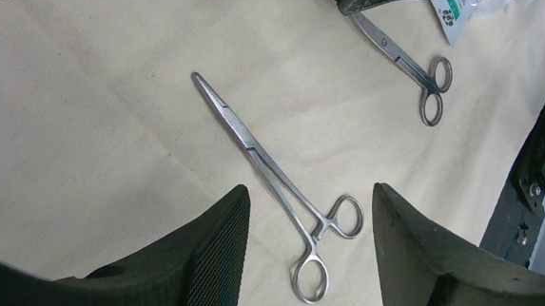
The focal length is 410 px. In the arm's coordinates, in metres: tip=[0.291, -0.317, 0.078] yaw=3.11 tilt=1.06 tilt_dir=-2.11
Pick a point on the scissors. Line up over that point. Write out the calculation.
Scissors: pixel (258, 155)
Going straight down, the gripper lands at: (229, 181)
Error right in the picture ≈ 0.016 m
Error up in the picture ≈ 0.011 m
Picture right, in the arm's axes = (cos(yaw), sin(yaw)) = (cos(3.11), sin(3.11)) = (-1.000, 0.032)
Picture up, in the arm's axes = (-sin(yaw), cos(yaw)) = (-0.032, -1.000)
Move = error right × picture right + error up × picture up = 0.016 × (-1.000, 0.032) + 0.011 × (-0.032, -1.000) = (-0.016, -0.010) m
Target = tip + move = (0.291, -0.317) + (-0.016, -0.010) = (0.275, -0.327) m
Distance to move = √((-0.016)² + (-0.010)²) = 0.019 m
Lined up already (within 0.02 m)? 0.019 < 0.02, so yes
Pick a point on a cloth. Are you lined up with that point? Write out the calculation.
Cloth: pixel (70, 154)
Going straight down, the gripper lands at: (229, 181)
Error right in the picture ≈ -0.066 m
Error up in the picture ≈ 0.014 m
Picture right, in the arm's axes = (cos(yaw), sin(yaw)) = (cos(3.11), sin(3.11)) = (-1.000, 0.032)
Picture up, in the arm's axes = (-sin(yaw), cos(yaw)) = (-0.032, -1.000)
Move = error right × picture right + error up × picture up = -0.066 × (-1.000, 0.032) + 0.014 × (-0.032, -1.000) = (0.066, -0.016) m
Target = tip + move = (0.291, -0.317) + (0.066, -0.016) = (0.357, -0.333) m
Distance to move = √(0.066² + (-0.016)²) = 0.068 m
Lined up (within 0.02 m)? 0.068 ≥ 0.02, so no
